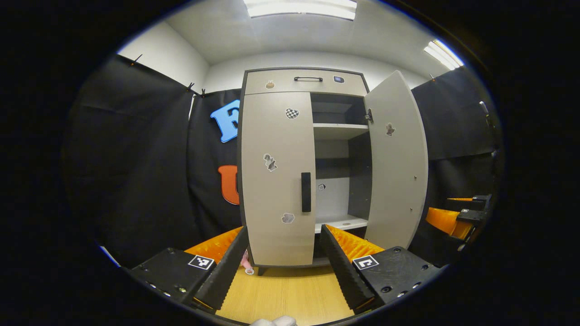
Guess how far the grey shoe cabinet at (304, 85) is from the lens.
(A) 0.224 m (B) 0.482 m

B

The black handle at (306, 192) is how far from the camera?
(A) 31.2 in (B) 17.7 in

B

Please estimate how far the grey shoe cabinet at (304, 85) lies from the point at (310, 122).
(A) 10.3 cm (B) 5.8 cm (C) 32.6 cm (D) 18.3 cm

D

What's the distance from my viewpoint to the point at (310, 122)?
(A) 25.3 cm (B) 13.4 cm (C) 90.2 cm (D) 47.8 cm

D

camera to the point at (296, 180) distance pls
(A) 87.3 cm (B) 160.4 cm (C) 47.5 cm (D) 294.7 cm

C

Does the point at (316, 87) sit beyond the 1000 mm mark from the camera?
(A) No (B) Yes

A

